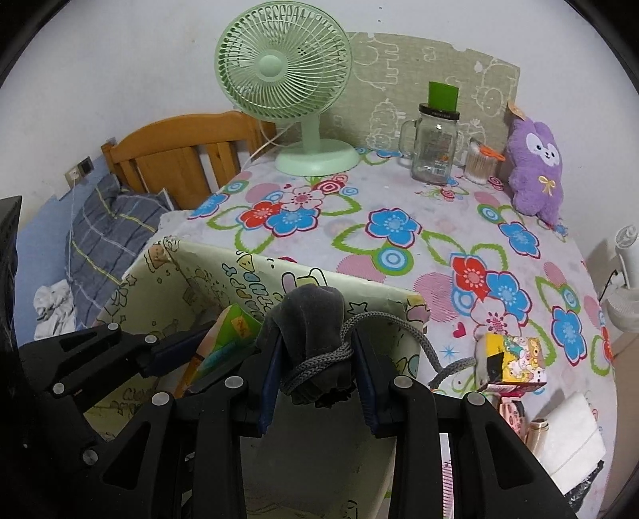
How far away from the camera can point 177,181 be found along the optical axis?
749 mm

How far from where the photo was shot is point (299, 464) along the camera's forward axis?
0.139 meters

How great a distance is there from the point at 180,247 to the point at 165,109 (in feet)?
2.484

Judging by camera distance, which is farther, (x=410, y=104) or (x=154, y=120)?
(x=154, y=120)

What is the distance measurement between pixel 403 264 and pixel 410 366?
0.179 metres

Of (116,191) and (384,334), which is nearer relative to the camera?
(384,334)

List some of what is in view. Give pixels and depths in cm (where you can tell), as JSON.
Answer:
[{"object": "purple plush toy", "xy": [535, 176]}, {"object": "flowered bench", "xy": [399, 191], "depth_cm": 37.1}, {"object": "small yellow carton", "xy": [511, 359], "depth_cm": 15.3}, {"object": "braided cord", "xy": [399, 321]}, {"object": "dark grey pouch", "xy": [316, 319], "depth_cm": 10.7}]

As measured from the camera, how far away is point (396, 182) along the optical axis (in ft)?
1.296

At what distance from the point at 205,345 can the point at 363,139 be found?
0.545 metres

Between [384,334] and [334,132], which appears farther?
[334,132]

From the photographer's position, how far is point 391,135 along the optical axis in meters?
0.471

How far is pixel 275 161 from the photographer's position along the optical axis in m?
0.472

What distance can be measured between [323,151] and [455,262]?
332 mm

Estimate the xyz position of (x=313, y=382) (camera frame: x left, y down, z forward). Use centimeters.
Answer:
(0.2, 4.7, 9.9)

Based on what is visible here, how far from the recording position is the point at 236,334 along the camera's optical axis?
13.3 cm

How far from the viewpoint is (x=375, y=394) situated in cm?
7.3

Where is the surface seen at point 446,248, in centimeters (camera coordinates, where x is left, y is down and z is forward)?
(-16.2, -3.2, 27.8)

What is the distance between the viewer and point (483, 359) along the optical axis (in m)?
0.164
